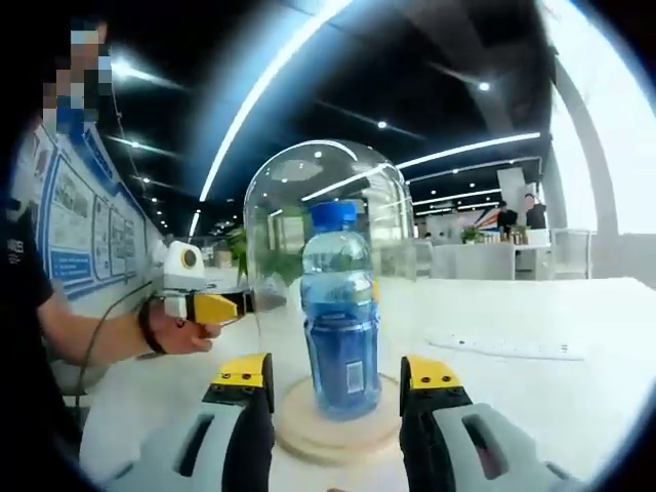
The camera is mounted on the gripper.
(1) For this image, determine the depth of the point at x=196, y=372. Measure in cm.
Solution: Somewhere near 26.4 centimetres.
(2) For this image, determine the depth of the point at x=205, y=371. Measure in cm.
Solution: Somewhere near 27.3 centimetres.
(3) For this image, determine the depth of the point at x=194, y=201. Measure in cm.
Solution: Somewhere near 449.9 centimetres.
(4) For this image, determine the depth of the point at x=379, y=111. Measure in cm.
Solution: Somewhere near 250.2 centimetres.
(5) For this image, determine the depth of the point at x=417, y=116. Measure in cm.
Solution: Somewhere near 254.3 centimetres.
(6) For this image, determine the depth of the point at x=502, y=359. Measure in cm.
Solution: Somewhere near 22.8 centimetres.
